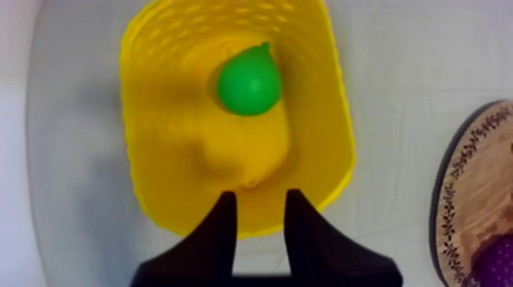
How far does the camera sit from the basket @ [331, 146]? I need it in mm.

264mm from the camera.

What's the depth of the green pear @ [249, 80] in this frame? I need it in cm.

I'd say 27.8cm.

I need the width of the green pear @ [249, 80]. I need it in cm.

6.5cm, roughly.

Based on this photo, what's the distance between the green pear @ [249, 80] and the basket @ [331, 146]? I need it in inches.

It comes to 3.9in.

